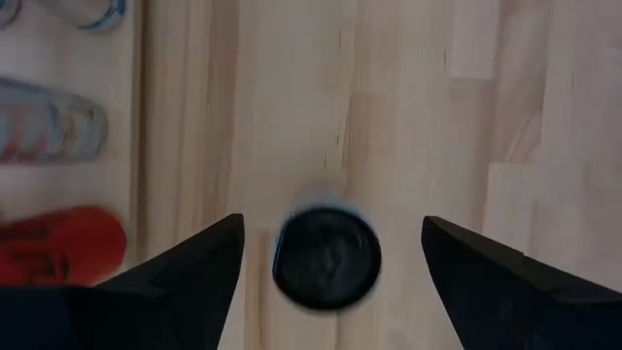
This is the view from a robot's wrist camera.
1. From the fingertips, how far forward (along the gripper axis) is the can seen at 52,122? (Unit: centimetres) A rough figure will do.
about 11 cm
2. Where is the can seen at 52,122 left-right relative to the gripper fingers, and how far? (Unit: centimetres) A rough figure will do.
left 18 cm
